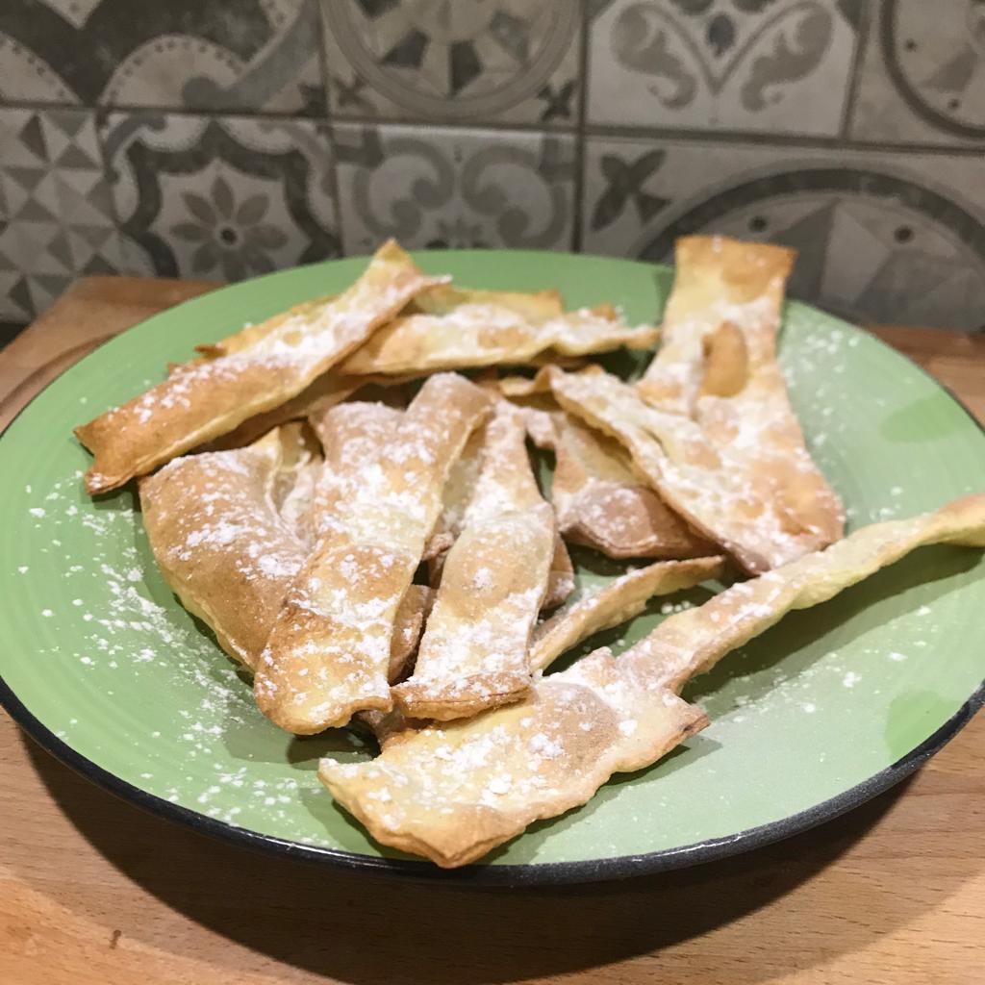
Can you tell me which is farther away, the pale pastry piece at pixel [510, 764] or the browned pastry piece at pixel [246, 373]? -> That's the browned pastry piece.
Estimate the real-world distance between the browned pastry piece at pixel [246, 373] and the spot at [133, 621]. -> Best guess: 9.1 cm.
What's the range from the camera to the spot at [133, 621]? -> About 42.0 cm.
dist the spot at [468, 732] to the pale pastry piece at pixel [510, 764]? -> 1.4 cm
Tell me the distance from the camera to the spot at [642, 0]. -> 54.3 cm or so.
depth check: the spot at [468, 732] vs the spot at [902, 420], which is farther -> That's the spot at [902, 420].
